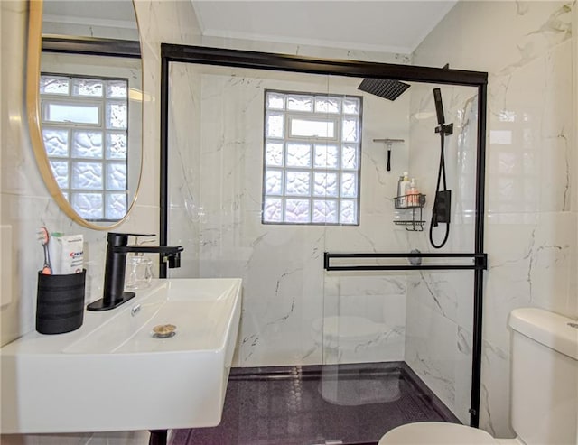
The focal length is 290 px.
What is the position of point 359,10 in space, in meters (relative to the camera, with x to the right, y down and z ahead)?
(0.46, -1.39, 1.93)

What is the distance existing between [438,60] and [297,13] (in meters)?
1.02

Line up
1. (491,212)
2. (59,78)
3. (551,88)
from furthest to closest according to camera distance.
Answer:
(491,212)
(551,88)
(59,78)

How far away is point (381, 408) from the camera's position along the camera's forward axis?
1.78 metres

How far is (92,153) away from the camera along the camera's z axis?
78 cm

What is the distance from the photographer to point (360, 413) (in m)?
1.74

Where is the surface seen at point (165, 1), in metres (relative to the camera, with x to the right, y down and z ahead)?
(-0.60, -1.07, 1.42)

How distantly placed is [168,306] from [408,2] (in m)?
2.20

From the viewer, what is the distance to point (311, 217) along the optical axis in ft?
7.13

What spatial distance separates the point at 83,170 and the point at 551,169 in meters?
1.62

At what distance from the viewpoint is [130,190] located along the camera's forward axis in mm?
1015

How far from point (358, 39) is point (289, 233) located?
1.57 meters

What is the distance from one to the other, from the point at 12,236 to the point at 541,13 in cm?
192

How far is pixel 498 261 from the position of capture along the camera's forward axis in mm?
1459

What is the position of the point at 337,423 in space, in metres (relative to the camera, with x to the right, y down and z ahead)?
(0.27, 1.13, 1.66)

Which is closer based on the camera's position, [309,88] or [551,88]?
[551,88]

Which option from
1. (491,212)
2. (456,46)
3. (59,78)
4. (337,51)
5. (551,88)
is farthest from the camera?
(337,51)

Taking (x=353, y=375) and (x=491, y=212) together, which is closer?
(x=491, y=212)

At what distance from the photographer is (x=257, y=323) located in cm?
214

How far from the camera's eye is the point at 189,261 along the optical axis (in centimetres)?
184

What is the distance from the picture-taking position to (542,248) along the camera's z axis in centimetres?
120

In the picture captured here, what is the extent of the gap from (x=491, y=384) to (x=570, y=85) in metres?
1.38

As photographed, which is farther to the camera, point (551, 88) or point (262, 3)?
point (262, 3)
